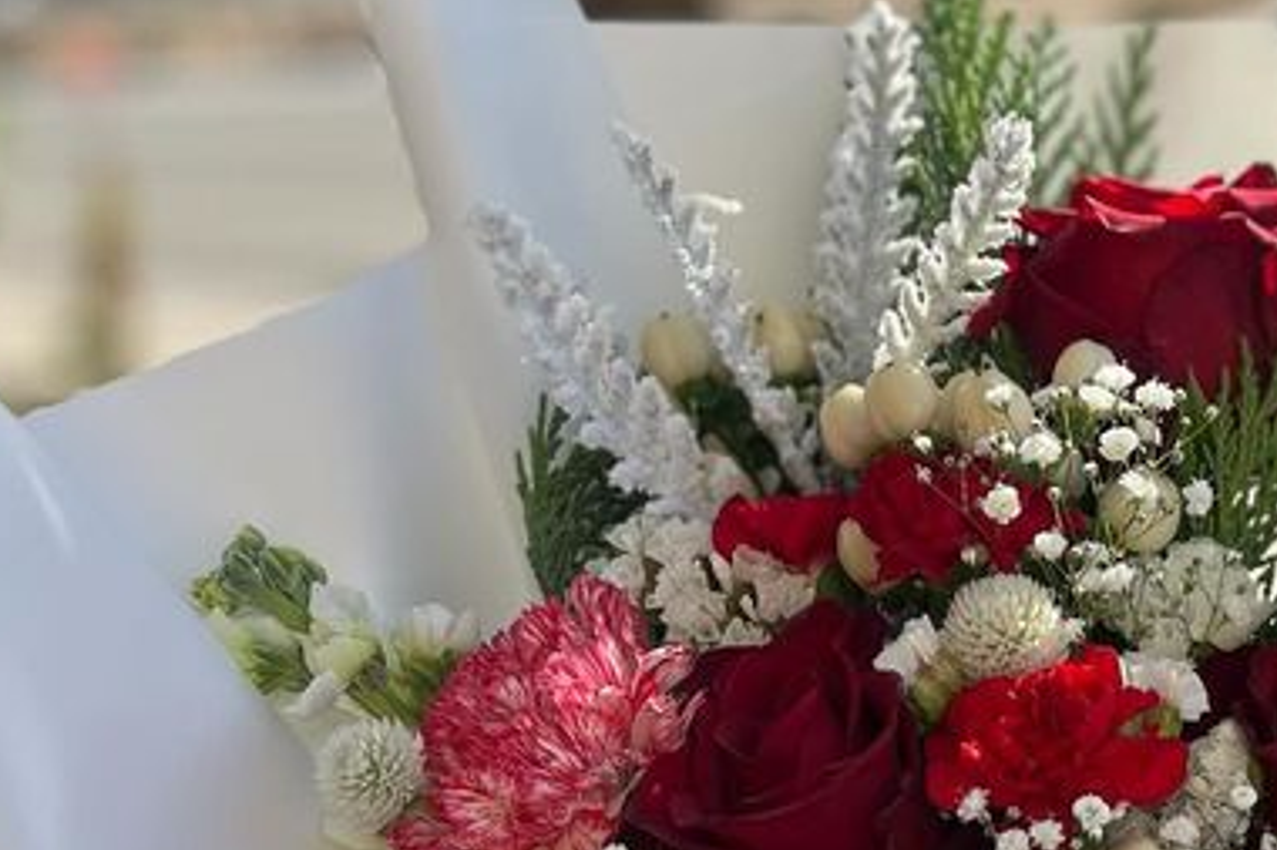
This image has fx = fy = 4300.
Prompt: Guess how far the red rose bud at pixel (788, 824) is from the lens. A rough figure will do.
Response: 773 mm

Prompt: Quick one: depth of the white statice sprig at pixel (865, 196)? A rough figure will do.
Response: 852 mm

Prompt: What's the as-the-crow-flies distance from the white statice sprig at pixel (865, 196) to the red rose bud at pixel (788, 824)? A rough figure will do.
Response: 148 mm

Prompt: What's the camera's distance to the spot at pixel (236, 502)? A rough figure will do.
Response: 864 mm

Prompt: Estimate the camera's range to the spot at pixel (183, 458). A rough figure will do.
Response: 857 mm

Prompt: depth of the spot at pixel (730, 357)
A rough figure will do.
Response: 837 mm

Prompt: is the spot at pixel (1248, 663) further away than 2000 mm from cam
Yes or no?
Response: no

